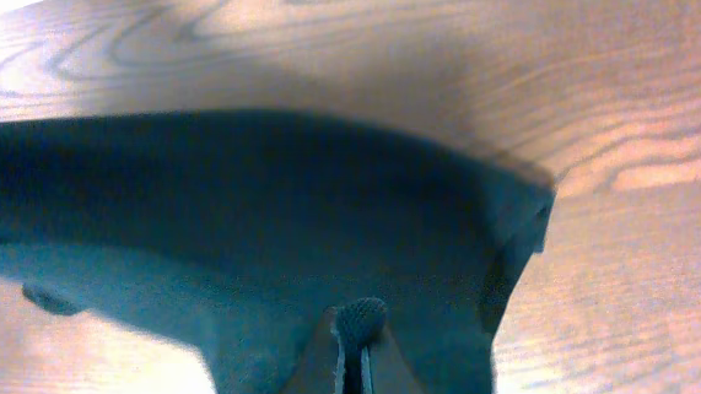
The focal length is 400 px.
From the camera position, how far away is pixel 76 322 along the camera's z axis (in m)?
0.461

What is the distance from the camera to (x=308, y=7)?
428 mm

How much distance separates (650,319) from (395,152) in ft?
0.824

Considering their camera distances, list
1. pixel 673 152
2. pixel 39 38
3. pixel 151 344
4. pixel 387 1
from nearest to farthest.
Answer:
1. pixel 673 152
2. pixel 387 1
3. pixel 151 344
4. pixel 39 38

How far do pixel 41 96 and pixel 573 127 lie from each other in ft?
2.053

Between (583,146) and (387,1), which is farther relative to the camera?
(387,1)

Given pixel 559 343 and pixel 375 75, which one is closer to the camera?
pixel 559 343

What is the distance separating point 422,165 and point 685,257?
0.224m

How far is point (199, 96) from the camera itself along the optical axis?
1.481ft

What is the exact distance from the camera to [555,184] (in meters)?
0.347

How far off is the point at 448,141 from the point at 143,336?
384mm

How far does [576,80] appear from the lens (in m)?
0.352

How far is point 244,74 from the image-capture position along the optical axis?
17.31 inches

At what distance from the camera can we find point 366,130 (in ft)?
1.285

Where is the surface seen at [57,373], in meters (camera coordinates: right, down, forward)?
(-0.337, 0.203, 0.460)

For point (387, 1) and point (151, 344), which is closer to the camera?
point (387, 1)

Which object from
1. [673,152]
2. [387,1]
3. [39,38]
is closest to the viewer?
[673,152]

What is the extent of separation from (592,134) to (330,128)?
0.238 metres

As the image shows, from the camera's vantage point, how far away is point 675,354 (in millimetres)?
312

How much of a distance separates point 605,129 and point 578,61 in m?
0.066

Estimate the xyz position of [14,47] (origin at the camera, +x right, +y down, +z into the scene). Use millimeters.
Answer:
(-455, -203, 534)

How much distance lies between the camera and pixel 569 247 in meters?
0.339

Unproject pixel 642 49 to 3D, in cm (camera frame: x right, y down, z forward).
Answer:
(25.6, -12.9, 34.1)
